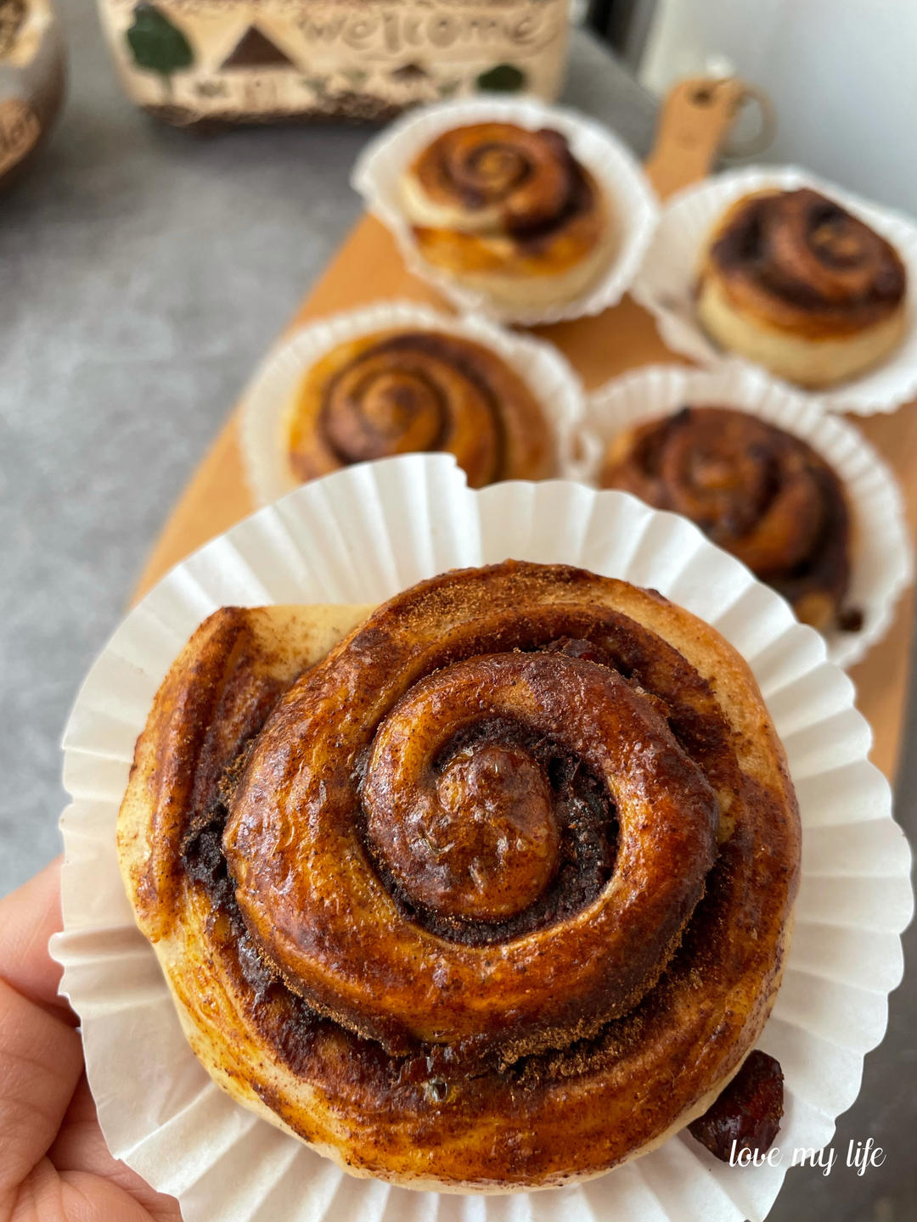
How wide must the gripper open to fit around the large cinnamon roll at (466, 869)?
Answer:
about 8.1 cm
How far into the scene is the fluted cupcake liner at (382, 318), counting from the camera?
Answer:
about 32.3 cm
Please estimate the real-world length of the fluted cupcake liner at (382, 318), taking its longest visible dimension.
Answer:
about 7.6 cm
